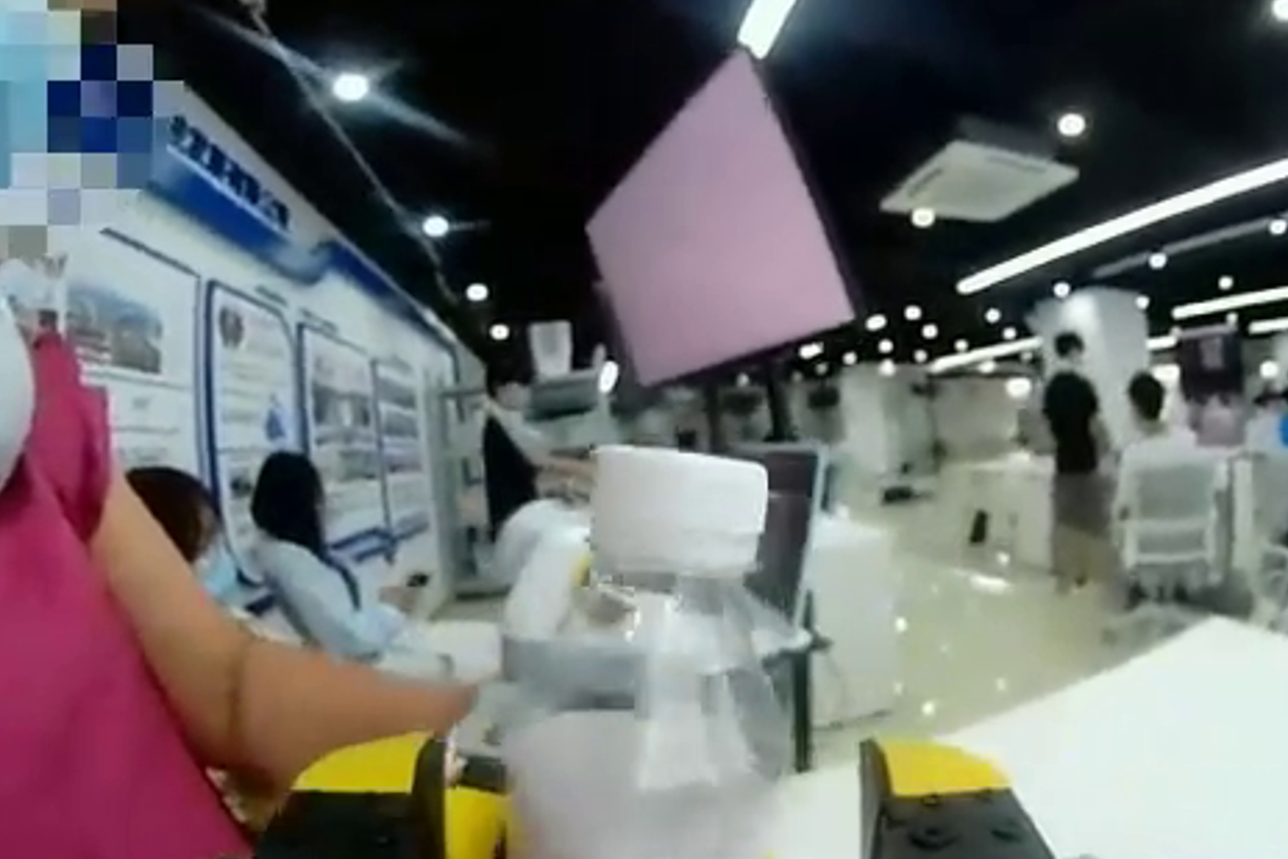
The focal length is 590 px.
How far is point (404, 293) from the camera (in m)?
4.03
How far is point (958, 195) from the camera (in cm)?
278.5
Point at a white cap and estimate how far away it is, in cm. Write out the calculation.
Location: (669, 510)
Edges: (594, 502), (764, 517)
Size in the image = √((764 - 594)² + (517 - 502)²) = 171 px
Actual size ≈ 3.0 cm
Distance = focal length · actual size / size in the image = 590 · 3.0 / 171 = 10.4 cm
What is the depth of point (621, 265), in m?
1.01
